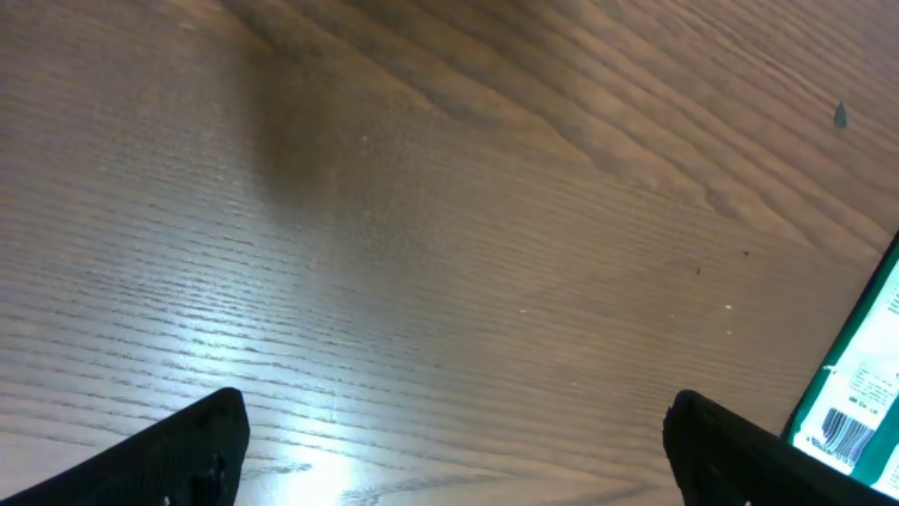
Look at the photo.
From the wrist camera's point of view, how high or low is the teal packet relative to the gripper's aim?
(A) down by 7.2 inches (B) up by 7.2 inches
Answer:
A
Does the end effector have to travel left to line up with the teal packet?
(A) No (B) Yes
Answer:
A
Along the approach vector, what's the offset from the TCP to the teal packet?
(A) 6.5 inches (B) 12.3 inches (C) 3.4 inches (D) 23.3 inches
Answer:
A
